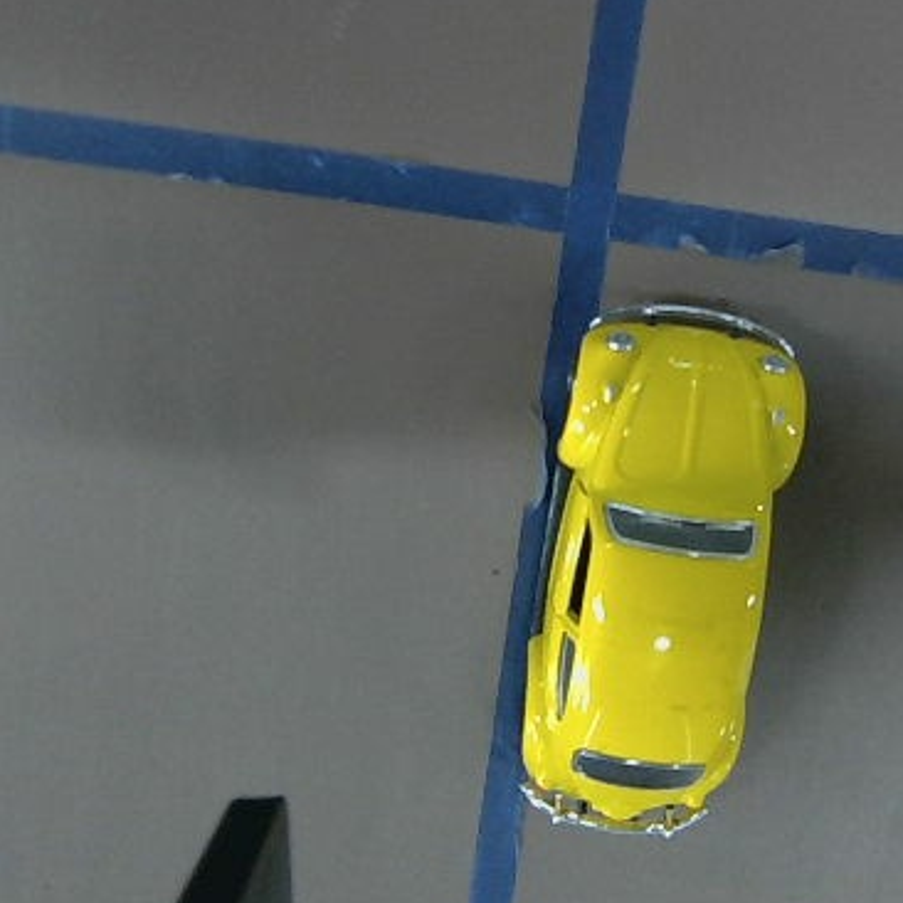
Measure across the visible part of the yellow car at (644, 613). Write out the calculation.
Physical size ≈ 11.3 cm
Opposite edges: (601, 827), (707, 310)
Size in the image = sqrt((707 - 601)^2 + (827 - 310)^2) = 528 px
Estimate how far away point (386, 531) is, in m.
0.25
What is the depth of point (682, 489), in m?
0.22
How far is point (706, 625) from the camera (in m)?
0.22
